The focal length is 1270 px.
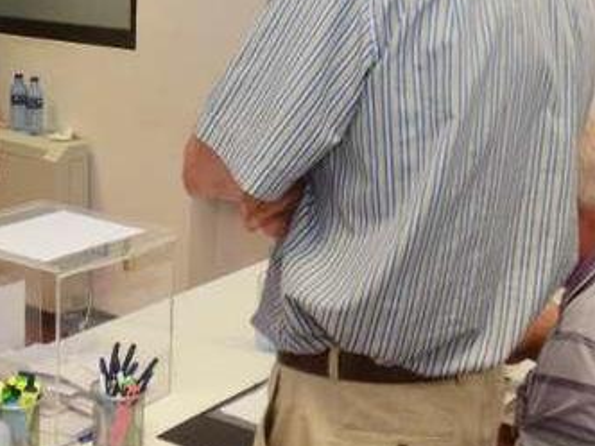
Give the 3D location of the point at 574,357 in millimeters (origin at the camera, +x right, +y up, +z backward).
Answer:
(367, -179, -1781)

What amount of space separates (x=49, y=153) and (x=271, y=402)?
3255 mm

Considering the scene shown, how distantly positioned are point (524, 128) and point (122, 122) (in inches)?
131

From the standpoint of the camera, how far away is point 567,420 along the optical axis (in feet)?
5.86

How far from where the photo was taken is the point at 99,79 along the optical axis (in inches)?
182

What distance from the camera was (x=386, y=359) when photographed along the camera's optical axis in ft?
4.62

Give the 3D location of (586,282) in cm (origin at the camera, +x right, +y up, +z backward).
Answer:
(39, -8, -183)

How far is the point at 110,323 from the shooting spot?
7.94 ft

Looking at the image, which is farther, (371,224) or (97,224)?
(97,224)

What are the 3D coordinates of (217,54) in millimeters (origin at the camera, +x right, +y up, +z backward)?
(-268, 569, -4284)

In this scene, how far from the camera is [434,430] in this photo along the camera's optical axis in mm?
1457

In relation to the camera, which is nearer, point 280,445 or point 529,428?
point 280,445

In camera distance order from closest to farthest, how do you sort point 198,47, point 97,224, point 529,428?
1. point 529,428
2. point 97,224
3. point 198,47

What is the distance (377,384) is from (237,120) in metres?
0.33

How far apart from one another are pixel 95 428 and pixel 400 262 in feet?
2.78

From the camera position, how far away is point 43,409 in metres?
2.08

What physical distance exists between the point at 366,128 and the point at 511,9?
0.64 feet

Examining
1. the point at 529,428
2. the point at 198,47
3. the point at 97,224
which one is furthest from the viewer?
the point at 198,47

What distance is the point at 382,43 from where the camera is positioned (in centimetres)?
131

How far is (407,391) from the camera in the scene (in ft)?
4.72

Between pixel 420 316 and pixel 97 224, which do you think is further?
pixel 97 224

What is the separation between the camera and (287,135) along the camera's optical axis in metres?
1.33

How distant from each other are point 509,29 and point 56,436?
1.07 meters
